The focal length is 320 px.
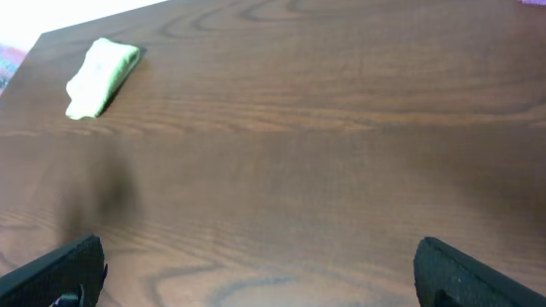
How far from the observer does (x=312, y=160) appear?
1.288ft

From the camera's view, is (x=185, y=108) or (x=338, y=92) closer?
(x=338, y=92)

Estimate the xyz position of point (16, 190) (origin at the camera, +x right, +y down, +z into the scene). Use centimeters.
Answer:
(-49.5, 7.2, 58.9)

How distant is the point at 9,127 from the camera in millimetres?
712

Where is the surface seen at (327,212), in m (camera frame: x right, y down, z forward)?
(0.060, 0.064, 0.358)

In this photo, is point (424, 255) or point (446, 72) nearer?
point (424, 255)

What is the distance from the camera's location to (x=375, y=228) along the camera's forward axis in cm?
33.3

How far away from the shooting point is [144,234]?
0.43 m

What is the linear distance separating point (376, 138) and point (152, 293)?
0.33 metres

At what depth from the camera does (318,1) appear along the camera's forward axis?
1.693ft

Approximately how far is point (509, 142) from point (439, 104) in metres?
0.08

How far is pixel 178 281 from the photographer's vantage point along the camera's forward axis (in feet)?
1.26

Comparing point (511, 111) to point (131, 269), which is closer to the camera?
point (511, 111)

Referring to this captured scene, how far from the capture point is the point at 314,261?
1.114ft

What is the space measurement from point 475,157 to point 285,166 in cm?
20.0

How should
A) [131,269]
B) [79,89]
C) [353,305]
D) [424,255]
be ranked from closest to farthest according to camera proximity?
[424,255]
[353,305]
[131,269]
[79,89]

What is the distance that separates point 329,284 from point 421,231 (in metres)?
0.10

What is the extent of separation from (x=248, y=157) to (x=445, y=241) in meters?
0.24

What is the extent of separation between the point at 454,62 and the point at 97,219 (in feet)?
1.75

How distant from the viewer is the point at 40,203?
0.54m

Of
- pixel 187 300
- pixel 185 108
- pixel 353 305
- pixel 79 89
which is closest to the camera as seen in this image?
pixel 353 305

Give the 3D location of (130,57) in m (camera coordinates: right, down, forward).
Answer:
(-0.279, -0.187, 0.606)

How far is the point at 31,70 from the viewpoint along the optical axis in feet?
2.65
